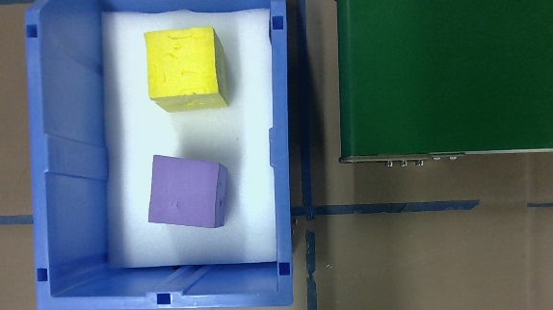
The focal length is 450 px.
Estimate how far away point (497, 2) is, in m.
0.40
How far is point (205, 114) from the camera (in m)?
0.45
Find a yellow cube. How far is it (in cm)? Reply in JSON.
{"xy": [185, 68], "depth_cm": 38.6}
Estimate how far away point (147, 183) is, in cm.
44.9
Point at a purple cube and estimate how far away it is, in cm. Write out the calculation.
Location: (189, 190)
Endpoints: (185, 225), (191, 159)
Span in pixels = sqrt((191 - 185)^2 + (225 - 159)^2) = 66 px
Physical span: about 5.8 cm
Depth = focal length * physical span / span in pixels = 450 * 5.8 / 66 = 39.5 cm
